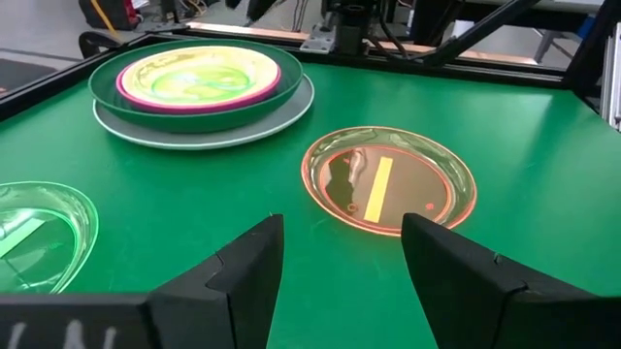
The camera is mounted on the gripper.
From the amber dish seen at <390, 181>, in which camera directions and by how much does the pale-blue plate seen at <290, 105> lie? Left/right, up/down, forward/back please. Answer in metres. 0.099m to the left / 0.091m up / 0.082m forward
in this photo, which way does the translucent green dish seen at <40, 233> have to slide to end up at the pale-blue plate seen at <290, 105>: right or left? right
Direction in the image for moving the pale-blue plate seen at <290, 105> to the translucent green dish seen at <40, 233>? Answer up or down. down
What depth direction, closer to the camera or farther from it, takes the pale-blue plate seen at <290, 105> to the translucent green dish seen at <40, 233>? closer
